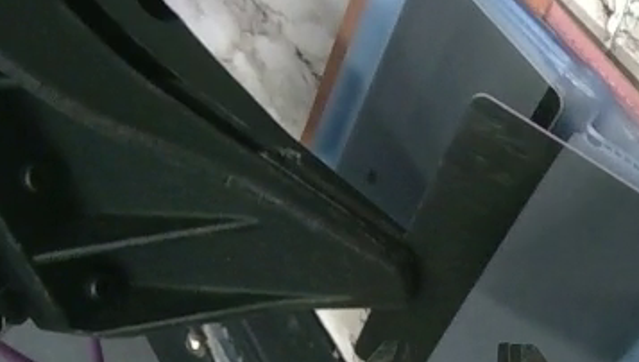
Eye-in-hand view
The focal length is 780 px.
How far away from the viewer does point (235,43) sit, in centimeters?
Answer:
29.1 centimeters
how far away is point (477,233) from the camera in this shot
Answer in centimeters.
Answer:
16.7 centimeters
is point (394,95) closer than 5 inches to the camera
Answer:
No
